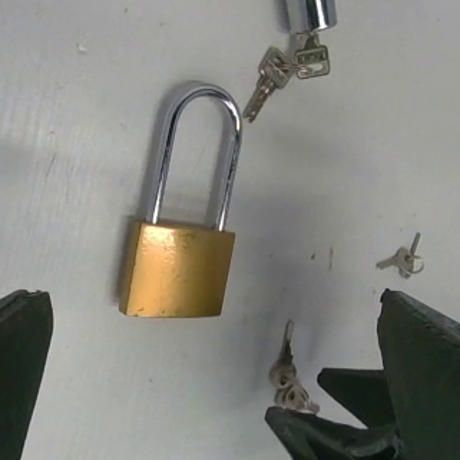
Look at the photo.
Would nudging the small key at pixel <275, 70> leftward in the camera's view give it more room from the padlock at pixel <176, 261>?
No
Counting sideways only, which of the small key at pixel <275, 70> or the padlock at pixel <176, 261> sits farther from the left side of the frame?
The small key
